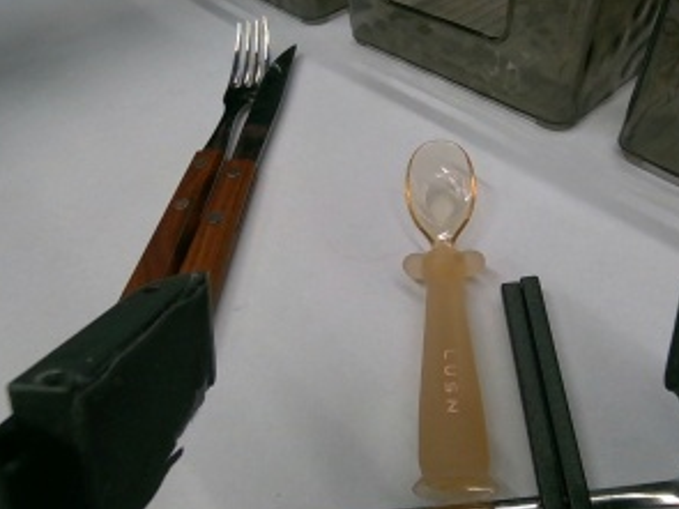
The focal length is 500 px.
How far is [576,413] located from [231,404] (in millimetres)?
101

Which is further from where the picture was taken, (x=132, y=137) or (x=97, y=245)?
(x=132, y=137)

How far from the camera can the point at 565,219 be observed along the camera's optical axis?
18.1cm

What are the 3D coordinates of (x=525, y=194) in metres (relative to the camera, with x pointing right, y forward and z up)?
(0.074, 0.192, 0.024)

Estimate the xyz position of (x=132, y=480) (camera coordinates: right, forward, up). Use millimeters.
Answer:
(-27, 67, -29)

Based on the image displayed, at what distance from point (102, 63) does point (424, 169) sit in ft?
0.777

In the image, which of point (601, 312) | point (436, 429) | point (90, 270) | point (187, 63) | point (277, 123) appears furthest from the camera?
point (187, 63)

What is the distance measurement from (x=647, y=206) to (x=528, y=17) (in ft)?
0.289

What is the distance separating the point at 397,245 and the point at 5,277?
157 mm

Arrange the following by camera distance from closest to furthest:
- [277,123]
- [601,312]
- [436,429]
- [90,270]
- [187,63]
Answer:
[436,429]
[601,312]
[90,270]
[277,123]
[187,63]

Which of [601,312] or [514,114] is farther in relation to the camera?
[514,114]

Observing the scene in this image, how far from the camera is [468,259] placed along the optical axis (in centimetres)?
16.4

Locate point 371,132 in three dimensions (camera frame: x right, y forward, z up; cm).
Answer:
(1.6, 23.5, 5.7)

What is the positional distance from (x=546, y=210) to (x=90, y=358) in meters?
0.166

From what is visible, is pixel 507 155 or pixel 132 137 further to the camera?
pixel 132 137

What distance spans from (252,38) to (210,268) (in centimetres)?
19.6

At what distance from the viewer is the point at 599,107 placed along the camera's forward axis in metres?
0.219

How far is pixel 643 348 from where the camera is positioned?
0.467ft

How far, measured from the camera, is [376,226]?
0.195m

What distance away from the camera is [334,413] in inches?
5.81

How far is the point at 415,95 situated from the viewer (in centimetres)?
25.0

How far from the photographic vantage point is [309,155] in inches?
9.10

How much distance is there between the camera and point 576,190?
0.621ft
